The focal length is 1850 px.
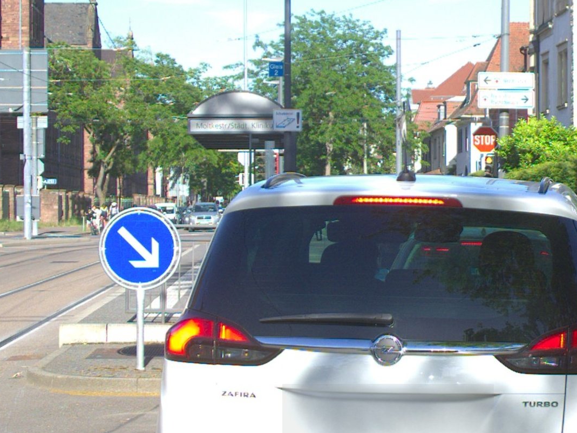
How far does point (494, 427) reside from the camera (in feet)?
20.3

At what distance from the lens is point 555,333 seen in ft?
20.3

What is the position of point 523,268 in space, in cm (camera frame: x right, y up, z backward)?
(80, -17, -628)

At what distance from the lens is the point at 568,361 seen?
625 cm

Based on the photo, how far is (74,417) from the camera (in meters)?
13.1

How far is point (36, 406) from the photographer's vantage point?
48.3 ft

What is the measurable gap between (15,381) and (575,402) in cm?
966

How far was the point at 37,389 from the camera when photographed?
14.9 metres

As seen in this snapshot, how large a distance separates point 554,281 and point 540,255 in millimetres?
103

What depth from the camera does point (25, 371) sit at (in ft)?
53.9

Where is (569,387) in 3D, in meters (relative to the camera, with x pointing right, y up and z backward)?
(0.94, -0.57, -6.17)

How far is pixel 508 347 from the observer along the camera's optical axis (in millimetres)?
6233

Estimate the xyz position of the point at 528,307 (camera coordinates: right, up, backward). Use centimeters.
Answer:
(81, -31, -623)

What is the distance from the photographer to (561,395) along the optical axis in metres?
6.19
